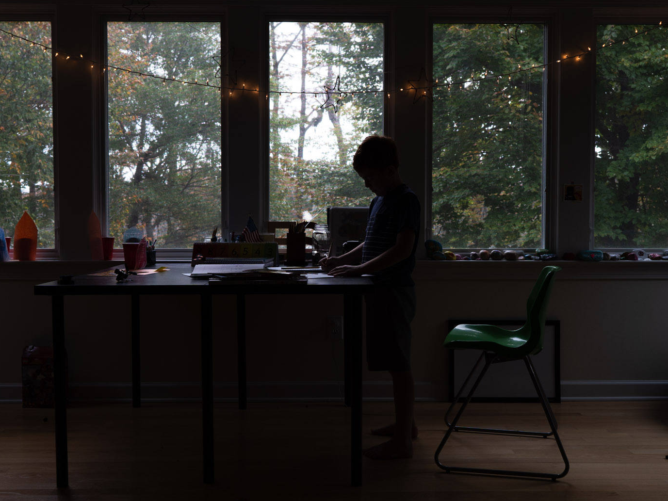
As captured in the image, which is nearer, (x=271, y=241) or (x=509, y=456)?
(x=509, y=456)

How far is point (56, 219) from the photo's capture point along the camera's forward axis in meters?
3.48

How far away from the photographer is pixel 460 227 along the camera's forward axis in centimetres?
365

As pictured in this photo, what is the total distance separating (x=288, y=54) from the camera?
355 cm

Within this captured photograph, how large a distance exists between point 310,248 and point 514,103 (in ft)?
4.77

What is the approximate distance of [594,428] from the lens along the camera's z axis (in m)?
3.07

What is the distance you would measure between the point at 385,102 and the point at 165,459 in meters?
2.22

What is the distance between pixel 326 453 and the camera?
8.73 ft

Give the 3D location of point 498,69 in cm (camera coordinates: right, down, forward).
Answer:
(95, -105, 361)

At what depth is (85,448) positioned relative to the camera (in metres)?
2.70

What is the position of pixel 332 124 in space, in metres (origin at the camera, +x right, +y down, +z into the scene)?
(-0.01, -0.73, 3.59)

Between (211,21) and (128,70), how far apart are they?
55 cm

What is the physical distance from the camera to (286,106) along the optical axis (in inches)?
140

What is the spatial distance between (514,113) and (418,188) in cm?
72

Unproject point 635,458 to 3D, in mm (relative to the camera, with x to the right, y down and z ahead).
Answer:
(1290, 889, 2666)

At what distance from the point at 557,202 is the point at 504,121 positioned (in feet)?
1.83

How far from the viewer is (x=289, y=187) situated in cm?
358

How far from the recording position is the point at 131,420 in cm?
310

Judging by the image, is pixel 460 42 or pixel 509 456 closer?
pixel 509 456

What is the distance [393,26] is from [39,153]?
214cm

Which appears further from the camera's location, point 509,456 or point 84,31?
point 84,31
